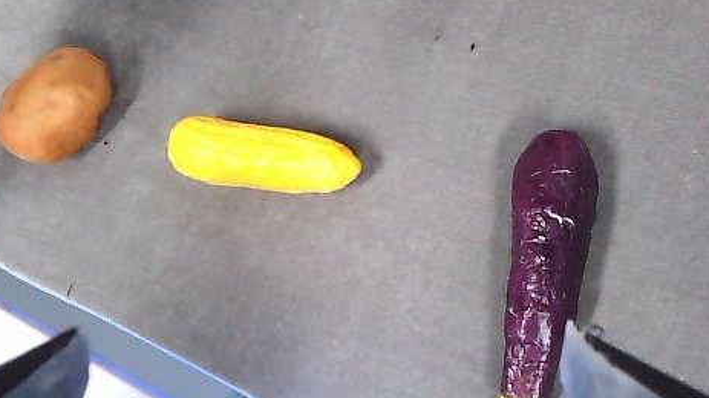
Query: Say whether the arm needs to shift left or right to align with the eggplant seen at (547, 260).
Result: right
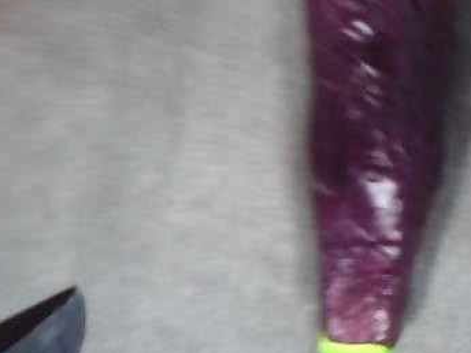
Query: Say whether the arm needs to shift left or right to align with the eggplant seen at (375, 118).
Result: right
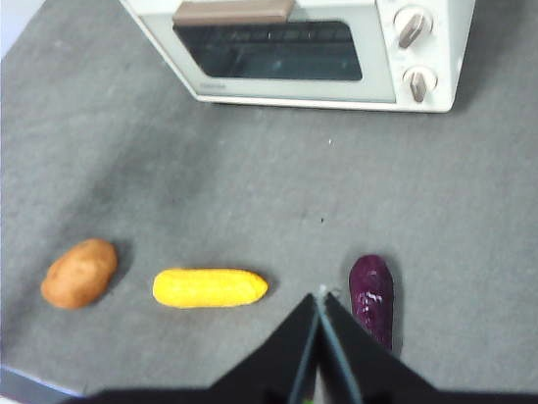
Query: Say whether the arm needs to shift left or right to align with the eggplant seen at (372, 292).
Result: right
